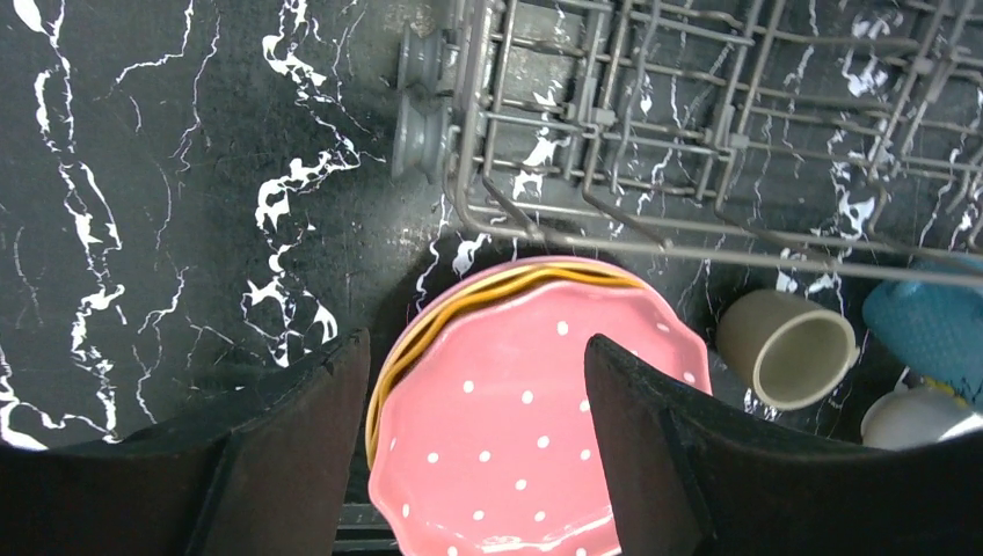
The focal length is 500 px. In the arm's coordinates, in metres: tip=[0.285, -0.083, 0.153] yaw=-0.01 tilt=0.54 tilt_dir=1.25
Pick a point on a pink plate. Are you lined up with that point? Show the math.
Pink plate: pixel (486, 481)
Spot straight below the gripper: (431, 226)
Error right in the picture ~ 0.021 m
Error up in the picture ~ -0.137 m
Picture right, in the arm's axes = (cos(yaw), sin(yaw)) = (cos(-0.01), sin(-0.01)) = (1.000, -0.010)
Picture up, in the arm's axes = (-sin(yaw), cos(yaw)) = (0.010, 1.000)
Move = error right * picture right + error up * picture up = 0.021 * (1.000, -0.010) + (-0.137) * (0.010, 1.000) = (0.020, -0.137) m
New position = tip + move = (0.285, -0.083) + (0.020, -0.137) = (0.305, -0.220) m
Length of the move = sqrt(0.020**2 + (-0.137)**2) = 0.138 m
Lined up (within 0.02 m)? 0.138 >= 0.02, so no
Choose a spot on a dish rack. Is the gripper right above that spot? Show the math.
Dish rack: pixel (687, 209)
Spot straight below the gripper: (431, 226)
Error right in the picture ~ 0.155 m
Error up in the picture ~ 0.005 m
Picture right, in the arm's axes = (cos(yaw), sin(yaw)) = (cos(-0.01), sin(-0.01)) = (1.000, -0.010)
Picture up, in the arm's axes = (-sin(yaw), cos(yaw)) = (0.010, 1.000)
Move = error right * picture right + error up * picture up = 0.155 * (1.000, -0.010) + 0.005 * (0.010, 1.000) = (0.155, 0.003) m
New position = tip + move = (0.285, -0.083) + (0.155, 0.003) = (0.440, -0.080) m
Length of the move = sqrt(0.155**2 + 0.003**2) = 0.155 m
Lined up (within 0.02 m)? 0.155 >= 0.02, so no
